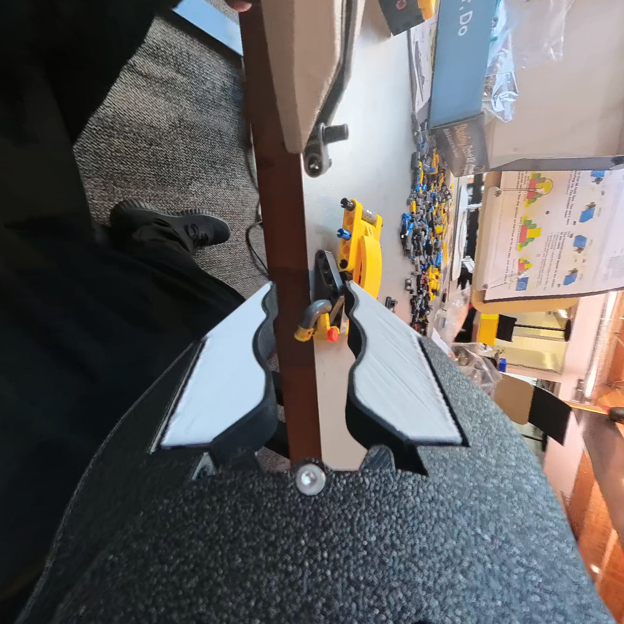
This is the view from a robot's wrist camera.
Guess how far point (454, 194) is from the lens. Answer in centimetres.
55.6cm
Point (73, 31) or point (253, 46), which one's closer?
Point (253, 46)
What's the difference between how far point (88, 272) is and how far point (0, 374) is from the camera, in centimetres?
6.5cm
